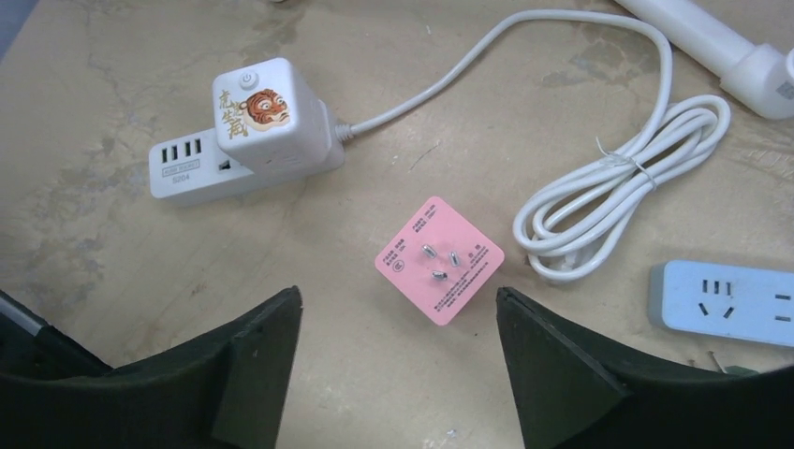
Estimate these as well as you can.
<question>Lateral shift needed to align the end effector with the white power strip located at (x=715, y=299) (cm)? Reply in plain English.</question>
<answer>For the white power strip located at (x=715, y=299): 19.3 cm right.</answer>
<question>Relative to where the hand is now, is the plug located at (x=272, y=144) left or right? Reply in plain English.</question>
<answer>From what I can see, left.</answer>
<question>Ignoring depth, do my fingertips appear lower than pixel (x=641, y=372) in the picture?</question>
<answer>No.</answer>
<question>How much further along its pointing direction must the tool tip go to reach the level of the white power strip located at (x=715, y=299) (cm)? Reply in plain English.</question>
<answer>That'd be 5.5 cm.</answer>
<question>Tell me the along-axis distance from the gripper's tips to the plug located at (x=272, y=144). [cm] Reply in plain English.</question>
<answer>13.5 cm forward.</answer>
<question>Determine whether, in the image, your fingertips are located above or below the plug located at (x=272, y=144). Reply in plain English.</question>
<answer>In the image, the fingertips are below the plug located at (x=272, y=144).</answer>
